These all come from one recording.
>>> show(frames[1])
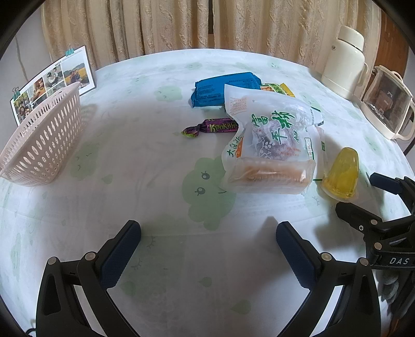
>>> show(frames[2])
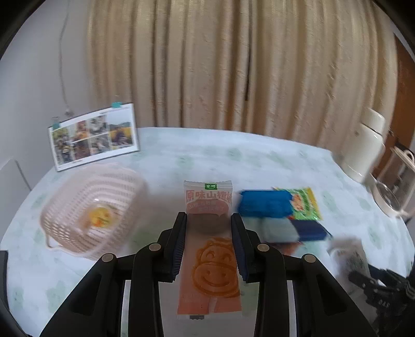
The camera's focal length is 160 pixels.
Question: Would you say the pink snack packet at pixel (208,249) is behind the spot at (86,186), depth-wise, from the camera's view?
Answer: no

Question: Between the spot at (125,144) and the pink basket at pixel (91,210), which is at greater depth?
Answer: the spot at (125,144)

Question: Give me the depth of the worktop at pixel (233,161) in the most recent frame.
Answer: 40.4 centimetres

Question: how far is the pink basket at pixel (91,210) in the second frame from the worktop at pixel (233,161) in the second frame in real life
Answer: 34.5 centimetres

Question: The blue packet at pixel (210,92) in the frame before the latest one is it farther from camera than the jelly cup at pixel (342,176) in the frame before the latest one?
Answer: yes

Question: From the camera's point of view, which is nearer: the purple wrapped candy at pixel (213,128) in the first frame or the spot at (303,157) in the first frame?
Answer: the spot at (303,157) in the first frame

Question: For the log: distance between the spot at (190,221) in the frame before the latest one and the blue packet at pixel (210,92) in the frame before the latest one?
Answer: 16.5 centimetres

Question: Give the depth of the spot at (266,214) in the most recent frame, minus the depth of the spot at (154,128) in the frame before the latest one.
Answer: 6.5 centimetres

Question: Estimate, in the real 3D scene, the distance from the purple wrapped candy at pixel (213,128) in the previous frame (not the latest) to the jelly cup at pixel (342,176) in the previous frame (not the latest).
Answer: 14.4 centimetres

